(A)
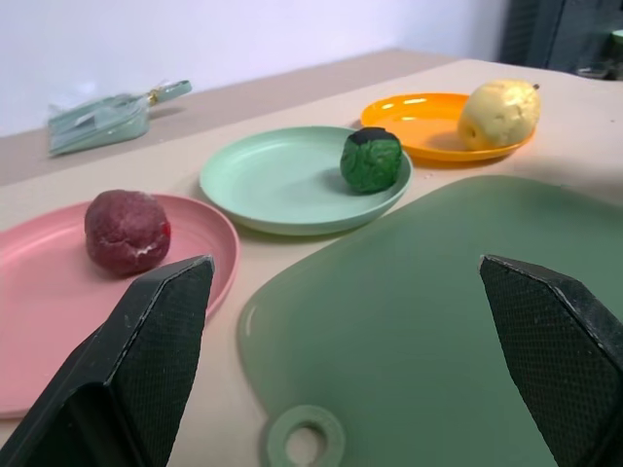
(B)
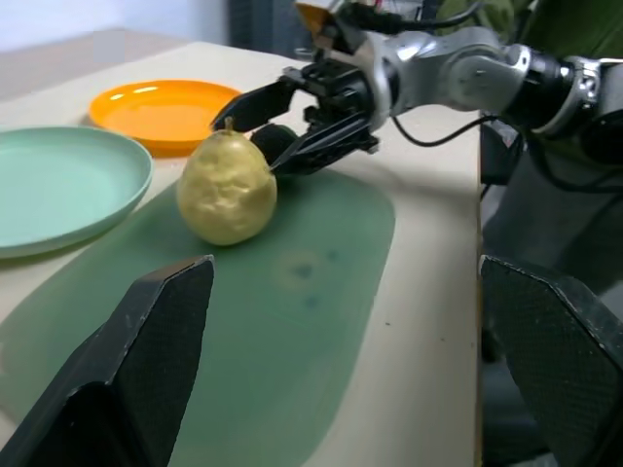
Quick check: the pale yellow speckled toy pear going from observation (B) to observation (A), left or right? right
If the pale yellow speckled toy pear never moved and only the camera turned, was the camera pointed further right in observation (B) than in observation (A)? yes
